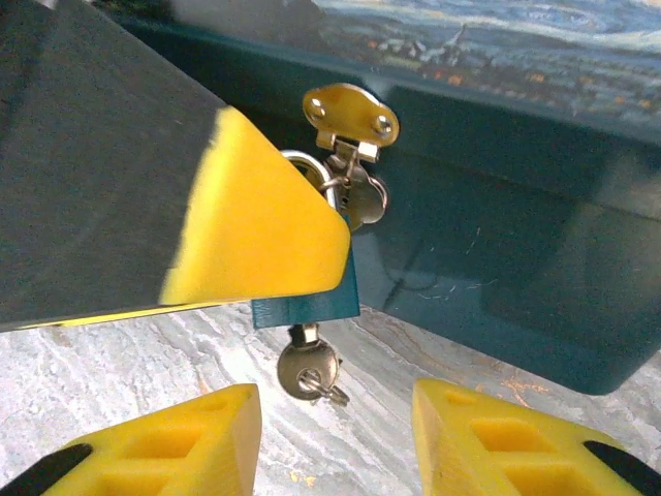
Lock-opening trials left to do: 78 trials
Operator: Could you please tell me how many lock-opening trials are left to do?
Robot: There are 78 trials left to do.
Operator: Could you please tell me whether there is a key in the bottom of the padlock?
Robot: Yes, there is a key in the bottom of the padlock.
Operator: depth of the marble table at (x=124, y=351)
Round it. Reply in plain English.
Robot: Close to 21 cm.
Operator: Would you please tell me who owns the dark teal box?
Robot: I'm sorry, but I can't tell from the photo who owns the box.
Operator: Estimate the camera's range to the padlock at (x=310, y=302). Round it. Reply in plain English.
Robot: I'd estimate 9 cm.
Operator: Quick one: the key at (x=307, y=369) or pixel (x=418, y=482), which is farther out from the camera? Reply in plain English.
Robot: Probably pixel (x=418, y=482).
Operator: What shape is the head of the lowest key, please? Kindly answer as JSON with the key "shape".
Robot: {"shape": "round"}
